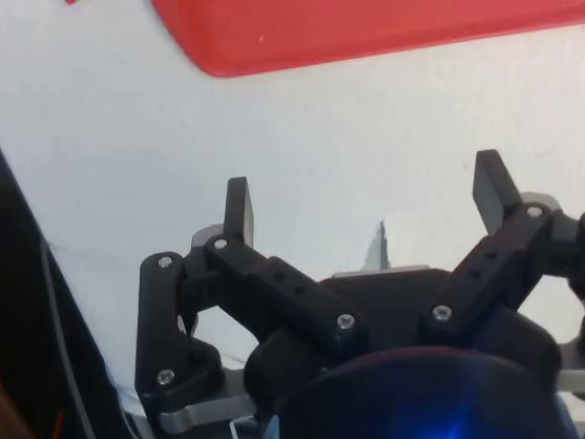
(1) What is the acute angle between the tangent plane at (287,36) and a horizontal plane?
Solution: 2°
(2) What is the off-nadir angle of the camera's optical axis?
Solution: 42°
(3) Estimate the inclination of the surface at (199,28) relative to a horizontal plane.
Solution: 41°
